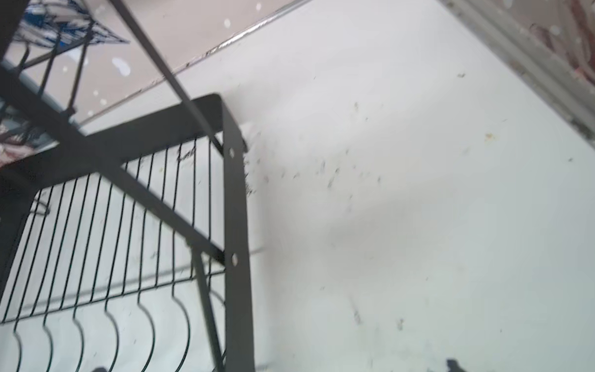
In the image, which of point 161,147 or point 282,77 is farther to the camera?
point 282,77

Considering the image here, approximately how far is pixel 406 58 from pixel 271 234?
22.7 centimetres

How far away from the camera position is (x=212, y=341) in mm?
201

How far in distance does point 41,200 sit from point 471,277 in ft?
1.53

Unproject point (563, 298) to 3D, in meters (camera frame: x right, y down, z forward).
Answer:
(0.179, 0.072, 0.233)

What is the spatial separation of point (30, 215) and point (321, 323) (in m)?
0.37

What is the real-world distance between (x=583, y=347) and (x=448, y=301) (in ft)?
0.26

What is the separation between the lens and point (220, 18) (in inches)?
18.64

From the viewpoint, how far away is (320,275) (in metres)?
0.28

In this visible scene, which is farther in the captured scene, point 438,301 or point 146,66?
point 146,66

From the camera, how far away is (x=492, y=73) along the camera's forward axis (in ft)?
1.08

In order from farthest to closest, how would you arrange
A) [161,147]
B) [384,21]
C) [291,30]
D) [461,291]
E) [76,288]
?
1. [291,30]
2. [384,21]
3. [161,147]
4. [76,288]
5. [461,291]

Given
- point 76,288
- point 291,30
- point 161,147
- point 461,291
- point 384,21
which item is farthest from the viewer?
point 291,30

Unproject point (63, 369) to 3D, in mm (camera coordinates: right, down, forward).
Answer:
(-208, 152, 277)

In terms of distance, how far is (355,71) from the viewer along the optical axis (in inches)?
14.75

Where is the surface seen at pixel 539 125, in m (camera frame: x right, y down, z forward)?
(0.203, -0.047, 0.293)

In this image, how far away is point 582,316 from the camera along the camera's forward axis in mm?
226

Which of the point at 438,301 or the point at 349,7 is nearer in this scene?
the point at 438,301

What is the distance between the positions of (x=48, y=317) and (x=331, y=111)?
13.47 inches

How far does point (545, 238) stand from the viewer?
0.828 feet

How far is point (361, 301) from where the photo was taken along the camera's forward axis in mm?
263

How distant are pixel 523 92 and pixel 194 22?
40.4 cm

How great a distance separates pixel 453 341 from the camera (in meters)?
0.24
